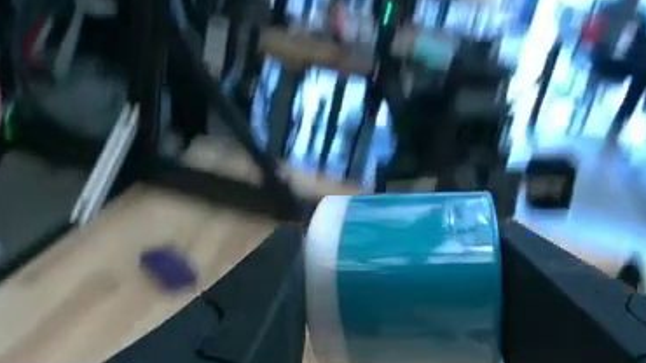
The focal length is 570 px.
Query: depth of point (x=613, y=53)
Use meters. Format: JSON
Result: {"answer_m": 3.580}
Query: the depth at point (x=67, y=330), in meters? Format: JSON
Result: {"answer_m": 0.524}
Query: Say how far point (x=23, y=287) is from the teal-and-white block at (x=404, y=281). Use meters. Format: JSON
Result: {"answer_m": 0.563}
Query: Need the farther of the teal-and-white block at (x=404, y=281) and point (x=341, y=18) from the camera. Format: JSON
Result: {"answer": "point (x=341, y=18)"}
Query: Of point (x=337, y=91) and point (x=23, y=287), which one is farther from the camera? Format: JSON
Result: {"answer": "point (x=337, y=91)"}
